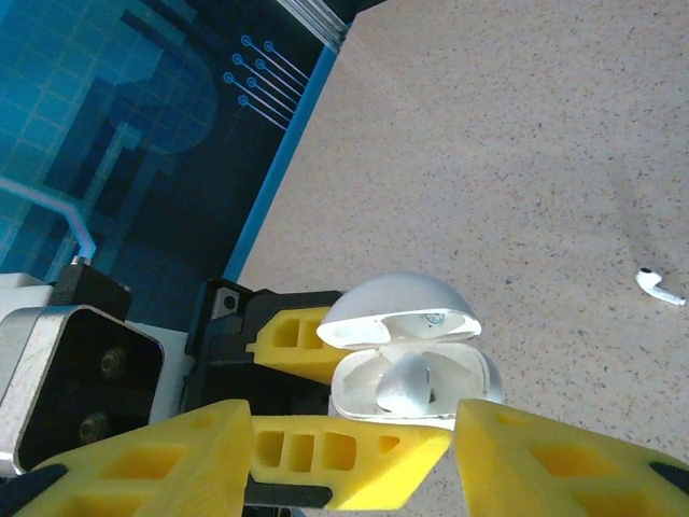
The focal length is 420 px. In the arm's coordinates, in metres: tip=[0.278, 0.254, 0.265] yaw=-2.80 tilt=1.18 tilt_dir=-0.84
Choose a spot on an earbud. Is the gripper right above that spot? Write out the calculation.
Earbud: pixel (649, 279)
Spot straight below the gripper: (429, 436)
Offset right in the picture ≈ 0.047 m
Offset up in the picture ≈ 0.116 m
Picture right, in the arm's axes = (cos(yaw), sin(yaw)) = (cos(-2.80), sin(-2.80)) = (-0.942, -0.335)
Picture up, in the arm's axes = (-sin(yaw), cos(yaw)) = (0.335, -0.942)
Move = offset right · picture right + offset up · picture up = 0.047 · (-0.942, -0.335) + 0.116 · (0.335, -0.942) = (-0.005, -0.125) m
Target = tip + move = (0.278, 0.254) + (-0.005, -0.125) = (0.273, 0.129) m
Length of the move = √((-0.005)² + (-0.125)²) = 0.125 m
Lined up (within 0.02 m)? 0.125 ≥ 0.02, so no
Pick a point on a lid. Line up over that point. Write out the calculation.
Lid: pixel (398, 307)
Spot straight below the gripper: (429, 436)
Offset right in the picture ≈ 0.007 m (measured in the arm's xy plane; from this camera angle, the point appears left of the landing spot)
Offset up in the picture ≈ 0.028 m
Picture right, in the arm's axes = (cos(yaw), sin(yaw)) = (cos(-2.80), sin(-2.80)) = (-0.942, -0.335)
Picture up, in the arm's axes = (-sin(yaw), cos(yaw)) = (0.335, -0.942)
Move = offset right · picture right + offset up · picture up = 0.007 · (-0.942, -0.335) + 0.028 · (0.335, -0.942) = (0.003, -0.029) m
Target = tip + move = (0.278, 0.254) + (0.003, -0.029) = (0.281, 0.225) m
Length of the move = √(0.003² + (-0.029)²) = 0.029 m
Lined up to begin with (within 0.02 m)? 0.029 ≥ 0.02, so no
